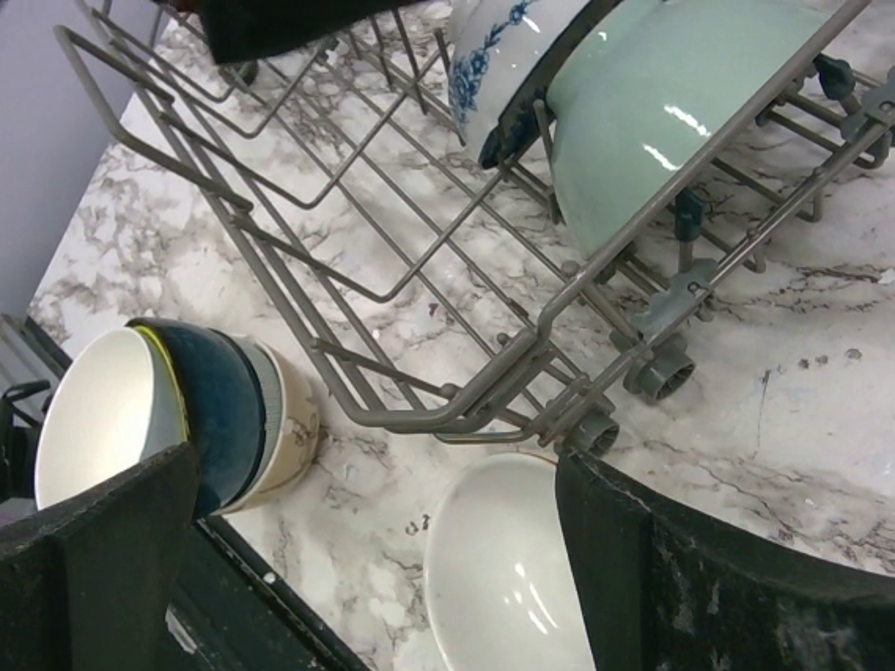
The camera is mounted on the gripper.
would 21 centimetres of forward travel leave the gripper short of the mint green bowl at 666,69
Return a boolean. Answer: False
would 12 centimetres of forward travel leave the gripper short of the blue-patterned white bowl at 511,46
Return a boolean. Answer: True
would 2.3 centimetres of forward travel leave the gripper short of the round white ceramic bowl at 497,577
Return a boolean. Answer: True
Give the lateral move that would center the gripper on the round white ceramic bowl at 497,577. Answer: Probably 5.5 centimetres right.
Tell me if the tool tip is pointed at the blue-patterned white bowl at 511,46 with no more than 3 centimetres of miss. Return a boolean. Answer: False
